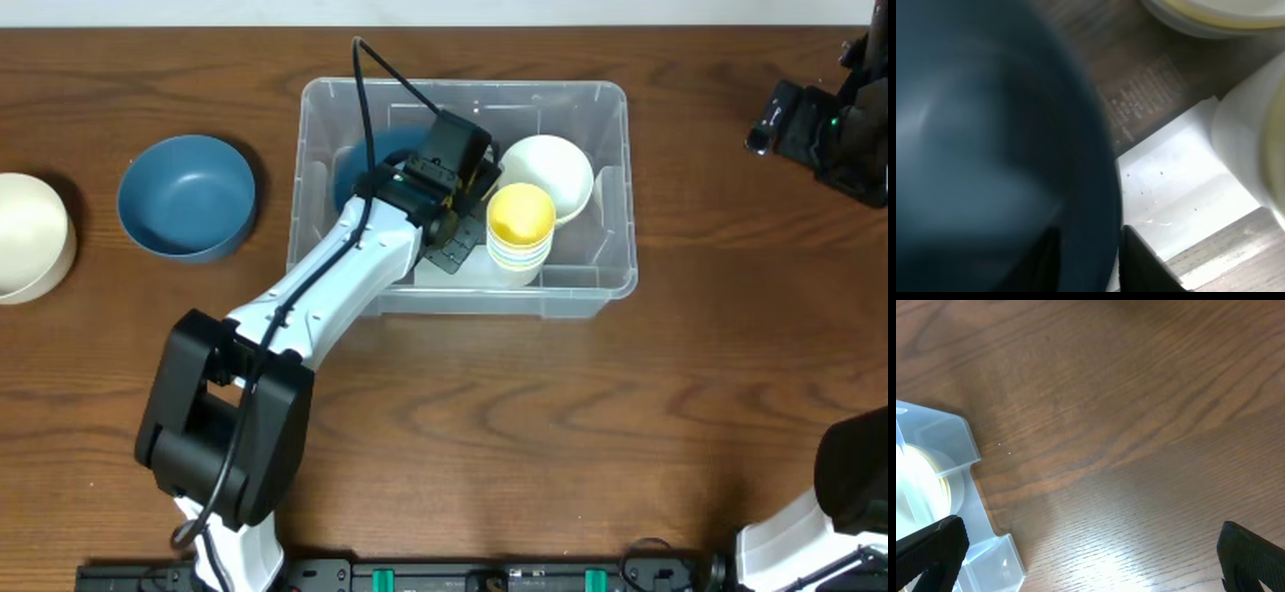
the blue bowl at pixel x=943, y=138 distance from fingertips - 11.7 centimeters
